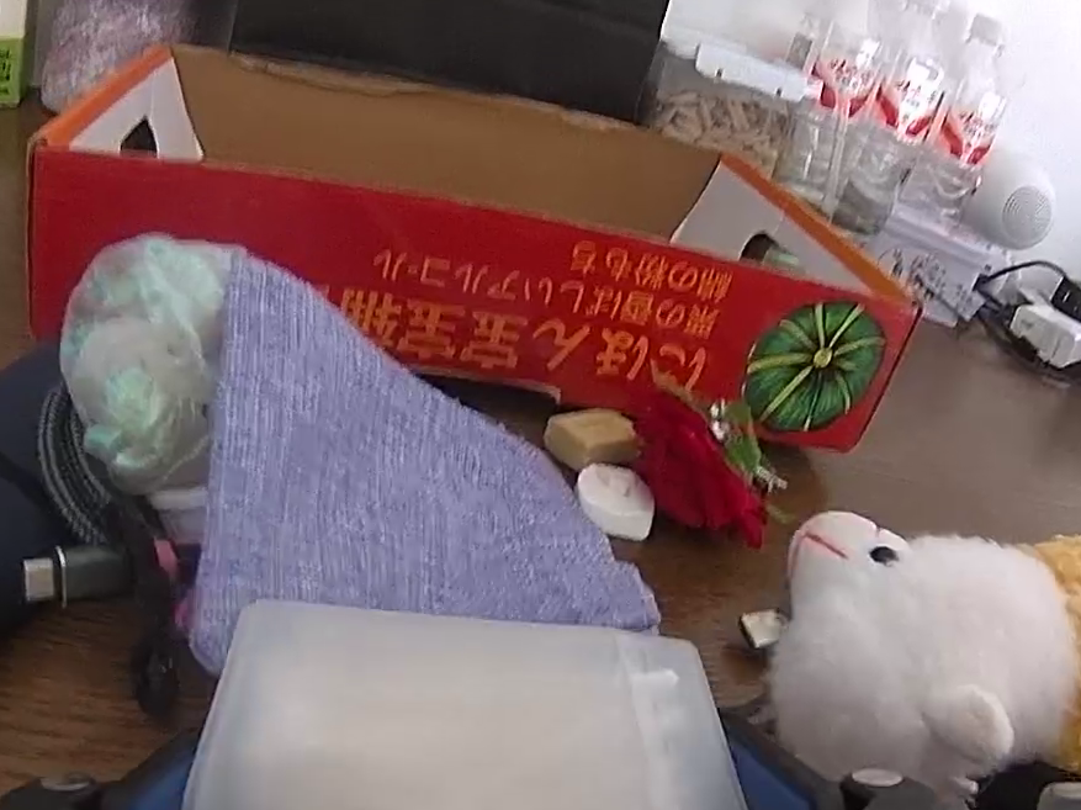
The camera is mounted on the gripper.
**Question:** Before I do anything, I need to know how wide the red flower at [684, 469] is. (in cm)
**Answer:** 2.7 centimetres

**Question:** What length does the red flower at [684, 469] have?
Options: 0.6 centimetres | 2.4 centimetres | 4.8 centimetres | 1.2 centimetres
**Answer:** 4.8 centimetres

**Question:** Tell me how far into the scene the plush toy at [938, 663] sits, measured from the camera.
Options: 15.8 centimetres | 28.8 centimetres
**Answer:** 15.8 centimetres

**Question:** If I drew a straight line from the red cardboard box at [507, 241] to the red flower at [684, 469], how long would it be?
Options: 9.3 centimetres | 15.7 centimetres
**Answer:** 9.3 centimetres

